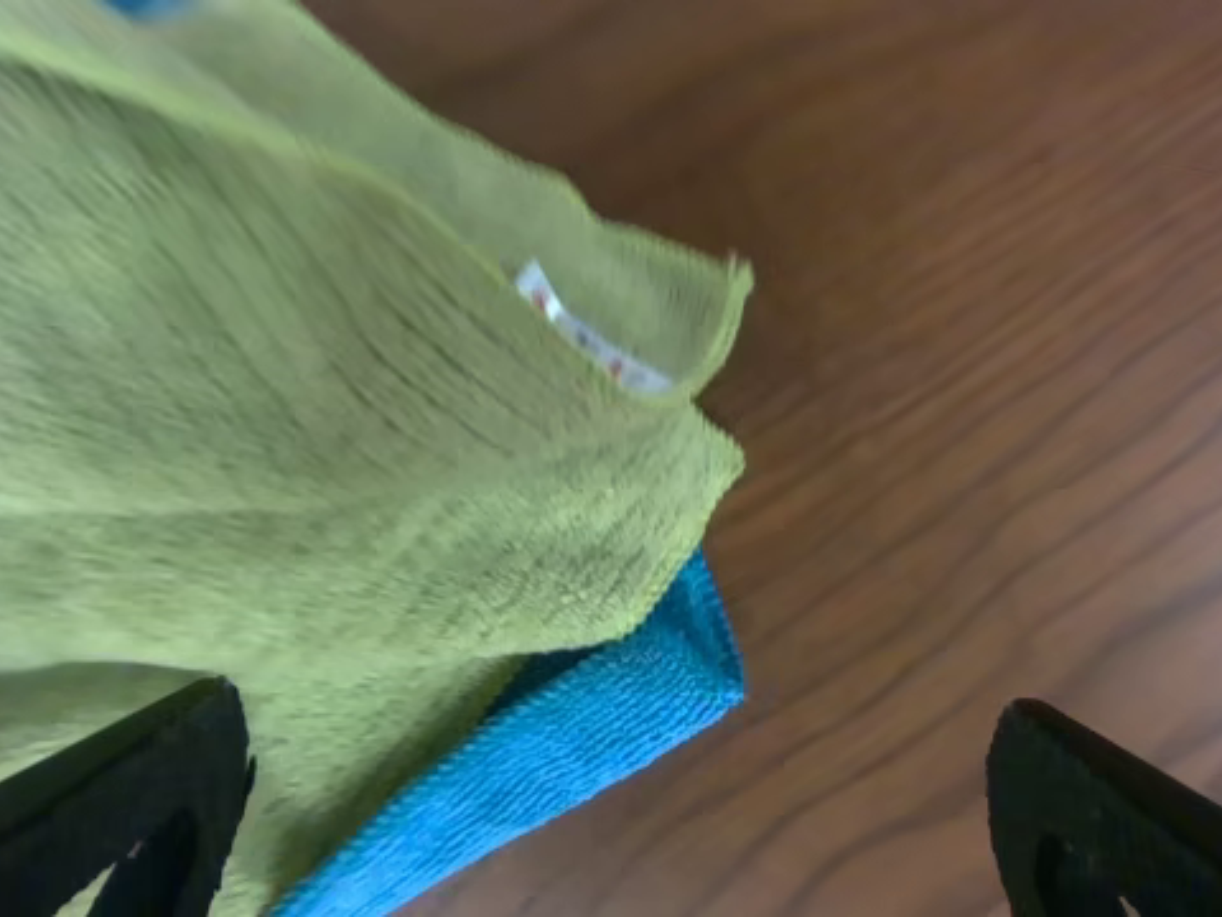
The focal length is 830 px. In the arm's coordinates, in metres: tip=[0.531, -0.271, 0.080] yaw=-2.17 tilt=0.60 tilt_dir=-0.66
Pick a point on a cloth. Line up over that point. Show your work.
Cloth: at (217, 436)
Going straight down, the gripper lands at: (600, 689)
Offset right in the picture ≈ -0.068 m
Offset up in the picture ≈ 0.046 m
Picture right, in the arm's axes = (cos(yaw), sin(yaw)) = (cos(-2.17), sin(-2.17)) = (-0.564, -0.826)
Picture up, in the arm's axes = (-sin(yaw), cos(yaw)) = (0.826, -0.564)
Move = offset right * picture right + offset up * picture up = -0.068 * (-0.564, -0.826) + 0.046 * (0.826, -0.564) = (0.076, 0.030) m
Goal = tip + move = (0.531, -0.271) + (0.076, 0.030) = (0.607, -0.241) m
Length of the move = sqrt(0.076^2 + 0.030^2) = 0.082 m
Already lined up (within 0.02 m)? 0.082 >= 0.02, so no
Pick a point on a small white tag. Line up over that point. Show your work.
Small white tag: at (630, 370)
Going straight down, the gripper lands at: (600, 689)
Offset right in the picture ≈ 0.005 m
Offset up in the picture ≈ 0.060 m
Picture right, in the arm's axes = (cos(yaw), sin(yaw)) = (cos(-2.17), sin(-2.17)) = (-0.564, -0.826)
Picture up, in the arm's axes = (-sin(yaw), cos(yaw)) = (0.826, -0.564)
Move = offset right * picture right + offset up * picture up = 0.005 * (-0.564, -0.826) + 0.060 * (0.826, -0.564) = (0.047, -0.038) m
Goal = tip + move = (0.531, -0.271) + (0.047, -0.038) = (0.578, -0.309) m
Length of the move = sqrt(0.047^2 + (-0.038)^2) = 0.060 m
Already lined up (within 0.02 m)? 0.060 >= 0.02, so no
